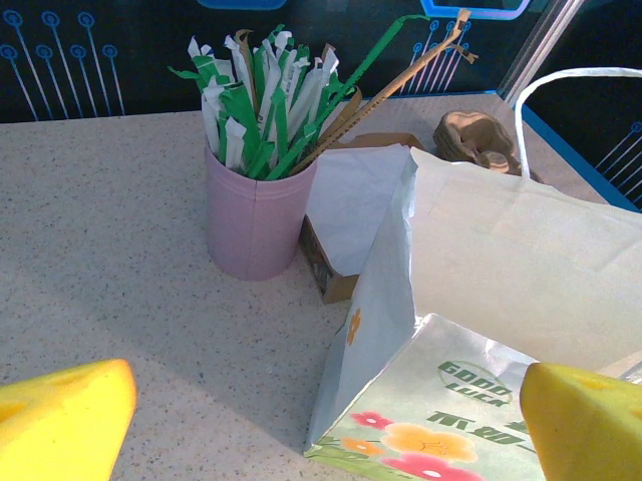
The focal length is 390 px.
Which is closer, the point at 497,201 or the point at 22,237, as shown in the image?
the point at 497,201

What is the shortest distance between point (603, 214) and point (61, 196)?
52.5 cm

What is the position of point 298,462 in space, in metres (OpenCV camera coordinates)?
(-0.020, 0.195, 0.339)

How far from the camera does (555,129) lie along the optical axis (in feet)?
2.666

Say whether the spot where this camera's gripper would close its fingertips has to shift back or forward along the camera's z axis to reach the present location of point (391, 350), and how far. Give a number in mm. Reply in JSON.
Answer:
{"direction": "forward", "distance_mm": 72}

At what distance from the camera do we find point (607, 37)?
27.44 inches

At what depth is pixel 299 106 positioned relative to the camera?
34.3 centimetres

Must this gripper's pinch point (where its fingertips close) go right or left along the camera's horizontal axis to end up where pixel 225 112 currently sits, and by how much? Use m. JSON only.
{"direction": "left", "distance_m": 0.069}

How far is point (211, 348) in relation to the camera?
384mm

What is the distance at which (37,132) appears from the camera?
0.511 m

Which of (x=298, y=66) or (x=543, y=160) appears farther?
(x=543, y=160)

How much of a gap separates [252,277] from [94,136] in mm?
309

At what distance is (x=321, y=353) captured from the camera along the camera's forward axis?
0.404 metres

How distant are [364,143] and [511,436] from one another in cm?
44.6

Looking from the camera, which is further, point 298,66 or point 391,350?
point 298,66

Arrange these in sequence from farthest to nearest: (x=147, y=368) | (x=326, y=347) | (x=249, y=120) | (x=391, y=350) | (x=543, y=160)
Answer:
(x=543, y=160) > (x=326, y=347) > (x=147, y=368) > (x=249, y=120) > (x=391, y=350)

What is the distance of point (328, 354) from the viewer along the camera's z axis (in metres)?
0.392

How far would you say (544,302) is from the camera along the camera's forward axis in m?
0.282

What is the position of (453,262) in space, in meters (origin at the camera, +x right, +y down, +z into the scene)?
(0.094, 0.016, 0.275)

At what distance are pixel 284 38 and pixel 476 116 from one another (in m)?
0.388

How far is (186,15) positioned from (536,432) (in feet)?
1.946

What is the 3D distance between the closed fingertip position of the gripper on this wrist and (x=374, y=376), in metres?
0.097

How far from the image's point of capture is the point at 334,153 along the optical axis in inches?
21.42

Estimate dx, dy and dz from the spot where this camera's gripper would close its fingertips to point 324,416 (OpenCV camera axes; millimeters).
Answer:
(1, 93, 188)

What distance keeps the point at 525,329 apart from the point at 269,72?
29.4 cm

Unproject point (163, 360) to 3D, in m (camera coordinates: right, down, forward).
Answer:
(-0.150, 0.114, 0.368)

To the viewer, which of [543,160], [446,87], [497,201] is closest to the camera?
[497,201]
